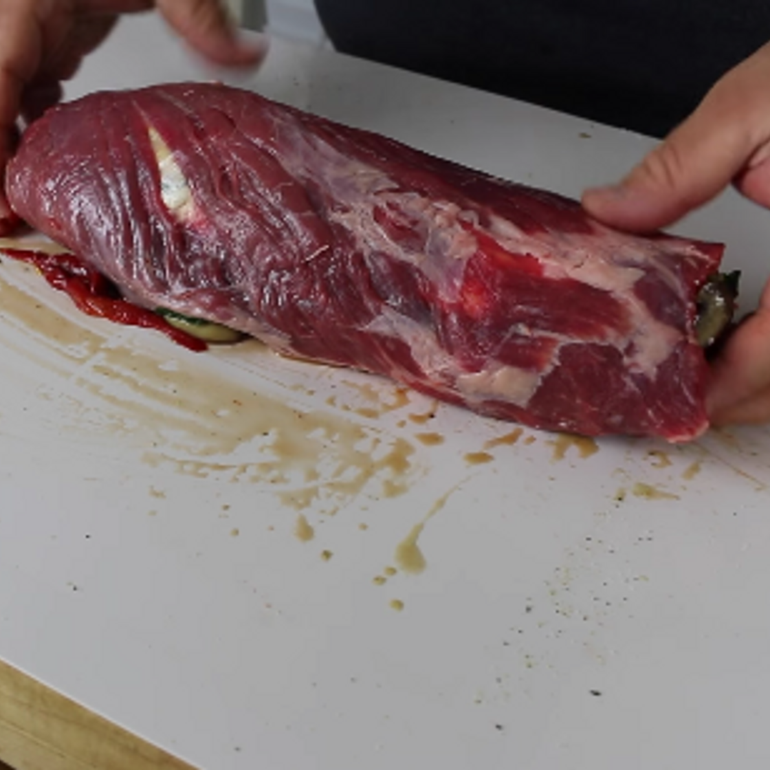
Jaw opening for the raw red meat, in metres? Leave out the unit.
0.089
What is the longest measurement of the raw red meat, in metres? Leave out the unit.
0.279
Estimate the real-world distance between the roasted red pepper strip located at (98, 293) and the green vegetable slice located at (201, 327). I need it in metres. Leave out the unit.
0.050
